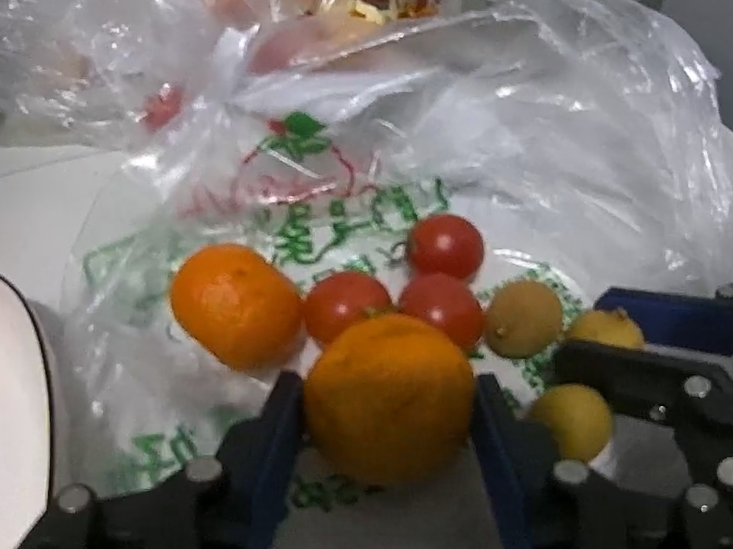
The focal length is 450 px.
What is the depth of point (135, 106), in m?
0.21
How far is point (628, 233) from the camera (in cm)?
17.5
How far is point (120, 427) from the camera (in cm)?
11.9
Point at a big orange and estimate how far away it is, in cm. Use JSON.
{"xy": [232, 301], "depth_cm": 11.8}
